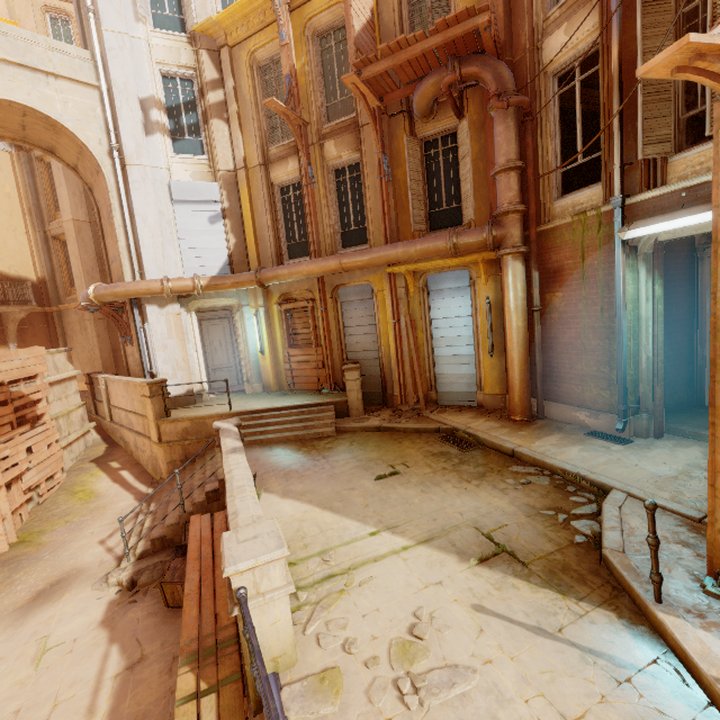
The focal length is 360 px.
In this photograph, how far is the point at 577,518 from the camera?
5102 millimetres

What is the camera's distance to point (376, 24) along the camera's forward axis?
9.73 metres

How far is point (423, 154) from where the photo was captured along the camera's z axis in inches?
408

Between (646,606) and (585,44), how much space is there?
9.51m

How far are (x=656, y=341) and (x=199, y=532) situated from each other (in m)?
9.25

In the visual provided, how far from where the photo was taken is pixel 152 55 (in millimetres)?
11602

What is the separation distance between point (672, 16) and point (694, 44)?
627cm

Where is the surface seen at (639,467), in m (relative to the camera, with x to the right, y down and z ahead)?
(4.64, 1.78, 5.97)

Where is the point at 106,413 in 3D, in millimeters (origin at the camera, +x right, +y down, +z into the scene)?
(-10168, 2142, 14430)

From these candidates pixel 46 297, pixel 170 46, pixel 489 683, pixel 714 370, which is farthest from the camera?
pixel 46 297

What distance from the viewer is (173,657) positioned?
574 centimetres

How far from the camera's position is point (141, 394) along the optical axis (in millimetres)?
11422

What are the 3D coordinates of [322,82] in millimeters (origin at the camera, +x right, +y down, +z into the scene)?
(-1179, -8678, 11266)

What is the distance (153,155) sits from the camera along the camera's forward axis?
11.7m

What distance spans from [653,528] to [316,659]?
3.36 meters

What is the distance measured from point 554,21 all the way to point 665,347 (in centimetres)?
723

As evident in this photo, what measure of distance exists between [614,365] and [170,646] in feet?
31.0

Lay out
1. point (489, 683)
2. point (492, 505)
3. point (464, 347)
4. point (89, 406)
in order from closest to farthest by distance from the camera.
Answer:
point (489, 683)
point (492, 505)
point (464, 347)
point (89, 406)

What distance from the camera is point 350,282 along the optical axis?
11.5 meters

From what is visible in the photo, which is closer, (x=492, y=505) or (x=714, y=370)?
(x=714, y=370)

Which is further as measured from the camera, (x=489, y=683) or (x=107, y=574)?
(x=107, y=574)

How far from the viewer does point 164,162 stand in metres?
11.9

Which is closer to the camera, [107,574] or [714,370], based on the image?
[714,370]
